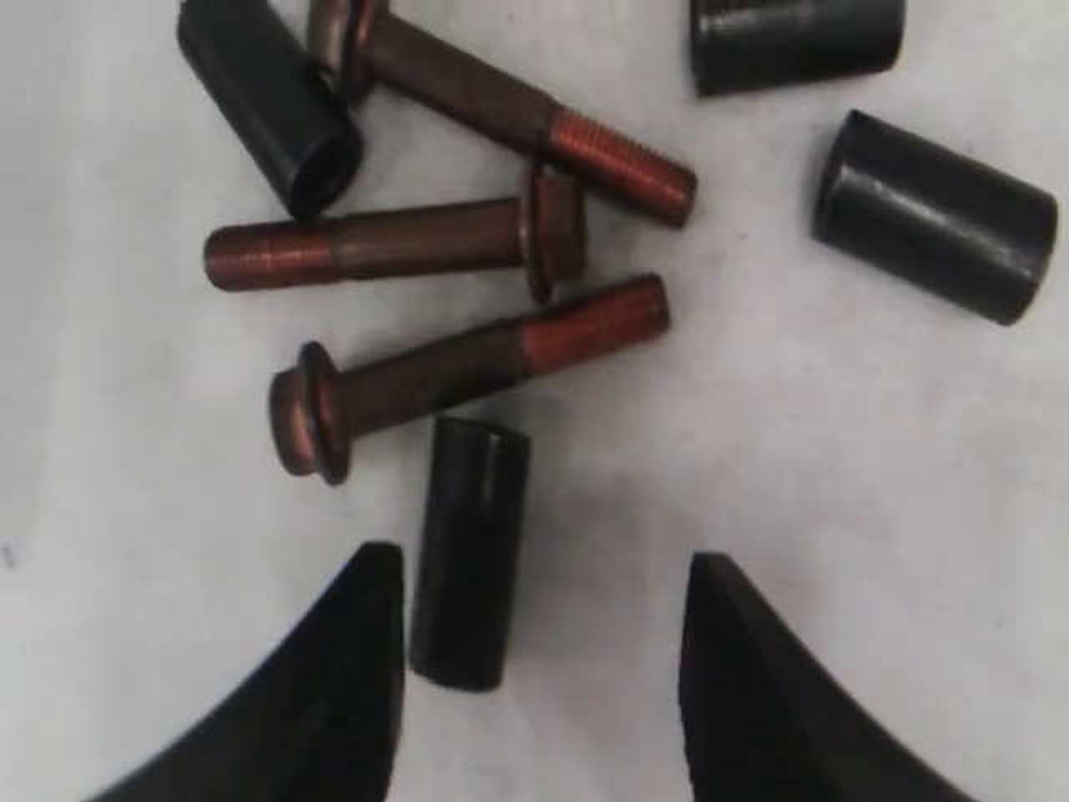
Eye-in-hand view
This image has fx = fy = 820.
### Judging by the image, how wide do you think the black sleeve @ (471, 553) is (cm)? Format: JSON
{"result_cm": 1.7}

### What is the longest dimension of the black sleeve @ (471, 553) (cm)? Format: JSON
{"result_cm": 4.5}

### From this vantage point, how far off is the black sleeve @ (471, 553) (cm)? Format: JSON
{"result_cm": 13.9}

